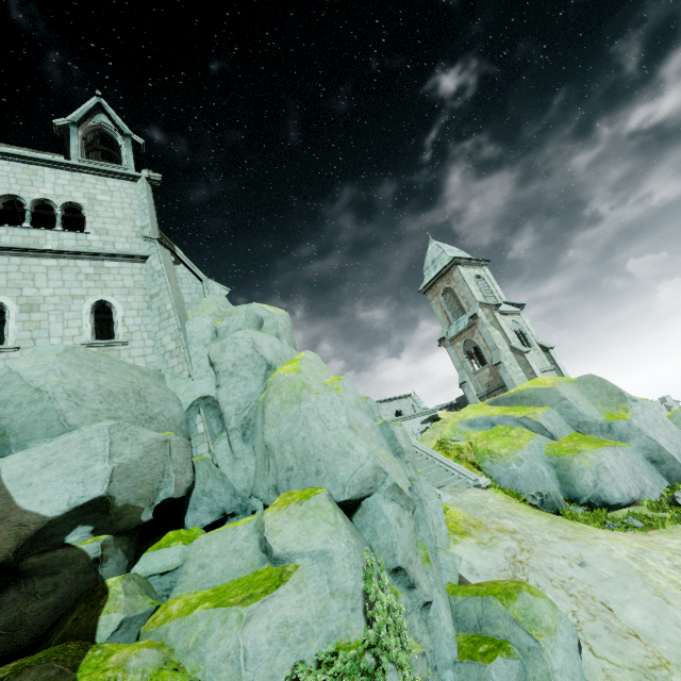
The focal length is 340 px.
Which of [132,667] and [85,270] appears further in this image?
[85,270]

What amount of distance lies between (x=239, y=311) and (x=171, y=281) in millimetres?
3188

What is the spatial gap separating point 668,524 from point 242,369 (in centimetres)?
1811

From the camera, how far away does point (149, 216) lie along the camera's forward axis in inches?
633

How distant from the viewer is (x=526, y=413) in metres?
20.1

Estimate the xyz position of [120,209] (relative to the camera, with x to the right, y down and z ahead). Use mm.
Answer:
(-10254, -6133, 15891)

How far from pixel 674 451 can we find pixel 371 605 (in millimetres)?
20548

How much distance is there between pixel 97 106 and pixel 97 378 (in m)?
18.1

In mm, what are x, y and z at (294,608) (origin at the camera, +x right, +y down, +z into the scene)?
(-788, 4556, 5797)

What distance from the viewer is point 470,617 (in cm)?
860

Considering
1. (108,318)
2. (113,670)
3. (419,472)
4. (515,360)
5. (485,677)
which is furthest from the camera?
(515,360)

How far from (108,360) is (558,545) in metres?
15.4

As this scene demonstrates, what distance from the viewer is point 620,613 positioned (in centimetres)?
868

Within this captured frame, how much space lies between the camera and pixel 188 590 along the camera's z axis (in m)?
6.88

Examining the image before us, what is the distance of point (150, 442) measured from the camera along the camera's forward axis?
8289 millimetres

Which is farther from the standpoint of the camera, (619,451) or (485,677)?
(619,451)

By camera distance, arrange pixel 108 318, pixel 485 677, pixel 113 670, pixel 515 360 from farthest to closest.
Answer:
pixel 515 360 → pixel 108 318 → pixel 485 677 → pixel 113 670

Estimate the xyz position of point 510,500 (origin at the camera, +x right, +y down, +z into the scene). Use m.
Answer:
(7.27, 6.86, 14.59)

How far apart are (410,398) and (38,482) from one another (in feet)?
152

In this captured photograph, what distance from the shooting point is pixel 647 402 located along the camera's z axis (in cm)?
1970

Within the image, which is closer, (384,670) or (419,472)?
(384,670)

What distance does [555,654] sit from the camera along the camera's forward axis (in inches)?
294

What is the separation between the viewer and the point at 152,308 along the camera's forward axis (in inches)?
555
